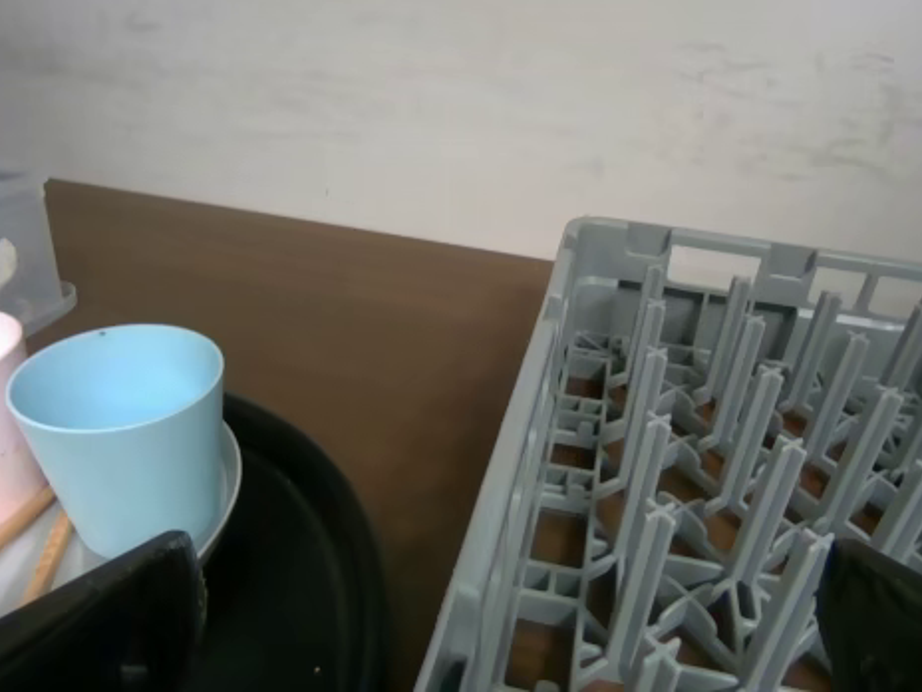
[request] Relative to my gripper, is the blue cup on the left or the right?
[reply] left
[request] Report the distance the blue cup lies ahead of the fingertips along the gripper's heading. Give it in mm. Digits only.
[reply] 192
